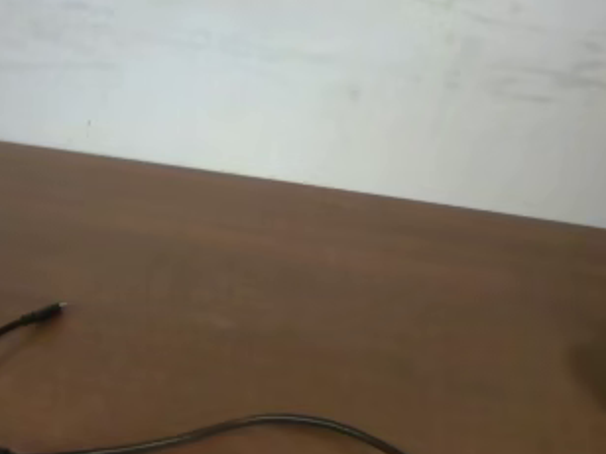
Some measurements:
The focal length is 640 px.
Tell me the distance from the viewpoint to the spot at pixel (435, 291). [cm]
About 48.0 centimetres.
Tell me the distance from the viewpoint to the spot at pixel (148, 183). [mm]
About 627 millimetres.
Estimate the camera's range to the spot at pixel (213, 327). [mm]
About 422 millimetres.
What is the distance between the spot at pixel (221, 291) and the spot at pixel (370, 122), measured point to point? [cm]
About 24.1 centimetres.
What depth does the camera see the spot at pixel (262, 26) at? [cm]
About 59.4 centimetres.
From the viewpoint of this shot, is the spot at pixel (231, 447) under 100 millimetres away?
No.
